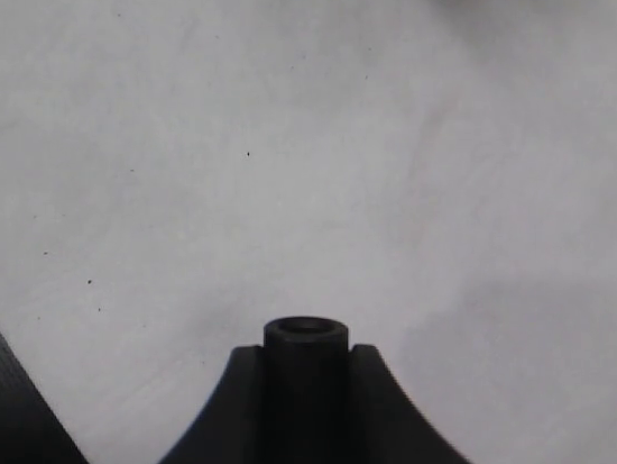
depth of the sleeve @ 305,411 Maybe 106 millimetres.
Which one is deeper in the image, point 518,43 or point 295,398? It would be point 518,43.
Checking: how far is the sleeve @ 305,411 from point 295,398? About 3 millimetres.
